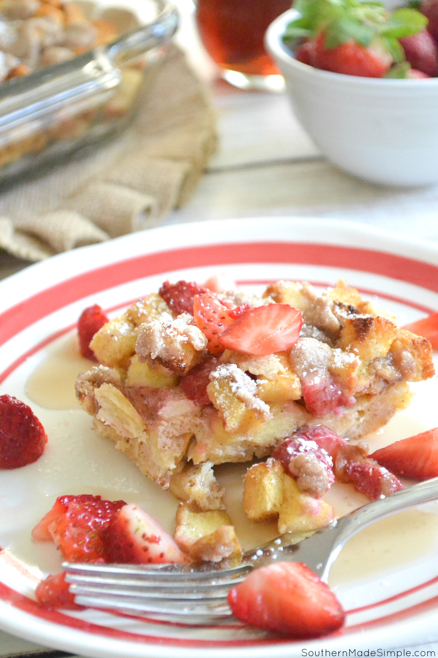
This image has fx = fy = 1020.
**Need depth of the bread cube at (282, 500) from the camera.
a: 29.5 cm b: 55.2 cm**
a

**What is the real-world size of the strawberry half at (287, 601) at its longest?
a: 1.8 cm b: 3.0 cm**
b

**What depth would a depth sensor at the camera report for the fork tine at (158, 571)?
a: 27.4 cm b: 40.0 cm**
a

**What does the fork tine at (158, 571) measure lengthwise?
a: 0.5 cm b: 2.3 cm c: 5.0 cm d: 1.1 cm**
c

